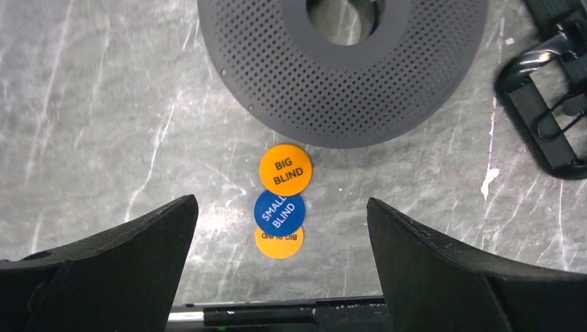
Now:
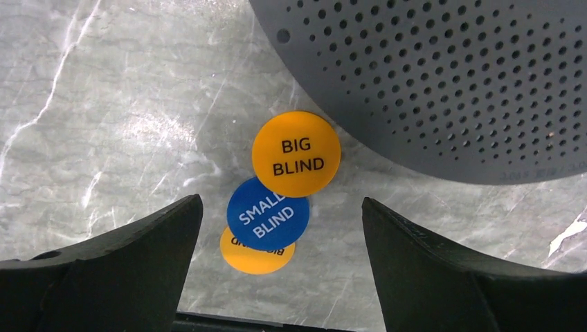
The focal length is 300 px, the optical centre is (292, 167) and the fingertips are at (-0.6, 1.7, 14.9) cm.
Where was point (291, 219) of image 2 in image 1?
[294, 211]
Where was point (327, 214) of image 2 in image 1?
[317, 204]
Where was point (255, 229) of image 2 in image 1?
[273, 222]
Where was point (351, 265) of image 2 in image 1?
[346, 238]
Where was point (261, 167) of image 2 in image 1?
[267, 181]
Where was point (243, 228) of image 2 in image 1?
[266, 224]
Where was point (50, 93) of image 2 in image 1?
[150, 170]
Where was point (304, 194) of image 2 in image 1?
[296, 192]
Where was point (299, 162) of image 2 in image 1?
[288, 173]
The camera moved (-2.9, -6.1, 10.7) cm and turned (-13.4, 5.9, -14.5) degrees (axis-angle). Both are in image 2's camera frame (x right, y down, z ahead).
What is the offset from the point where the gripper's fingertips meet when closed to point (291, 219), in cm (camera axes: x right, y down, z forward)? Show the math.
Same point in image 1: (294, 211)
Lens distortion: small
Corrected for the turn = (294, 211) rotated by (13.4, -5.9, 14.5) degrees = (261, 136)
Disparity in y = 136 - 219 = -83 px
Pixels from centre = 136 - 167 = -31 px
Depth = (focal length · move down - pixels from centre · move ahead) / disparity = (300 · (-6.1) - (-31) · 10.7) / (-83) = (-1830 - (-331.7)) / (-83) = -1498.3 / (-83) = 18.1 cm
Right of the camera = (x - centre x) · depth / focal length = (291 - 292) · 18.1 / 300 = -0.1 cm
Down from the camera = (y - centre y) · depth / focal length = (219 - 167) · 18.1 / 300 = 3.1 cm
Offset = (right, down, depth) - fingertips = (-0.1, 3.1, 18.1) - (-0.6, 1.7, 14.9) = (0.5, 1.4, 3.2) cm
Between the fingers? no
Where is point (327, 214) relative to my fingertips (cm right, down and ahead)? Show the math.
Same point in image 1: (317, 204)
Lens distortion: small
Corrected for the turn = (317, 204) rotated by (13.4, -5.9, 14.5) degrees = (285, 135)
Disparity in y = 135 - 214 = -79 px
Pixels from centre = 135 - 167 = -32 px
Depth = (focal length · move down - pixels from centre · move ahead) / disparity = (300 · (-6.1) - (-32) · 10.7) / (-79) = (-1830 - (-342.4)) / (-79) = -1487.6 / (-79) = 18.8 cm
Right of the camera = (x - centre x) · depth / focal length = (327 - 292) · 18.8 / 300 = 2.2 cm
Down from the camera = (y - centre y) · depth / focal length = (214 - 167) · 18.8 / 300 = 2.9 cm
Offset = (right, down, depth) - fingertips = (2.2, 2.9, 18.8) - (-0.6, 1.7, 14.9) = (2.8, 1.2, 3.9) cm
Between the fingers? no
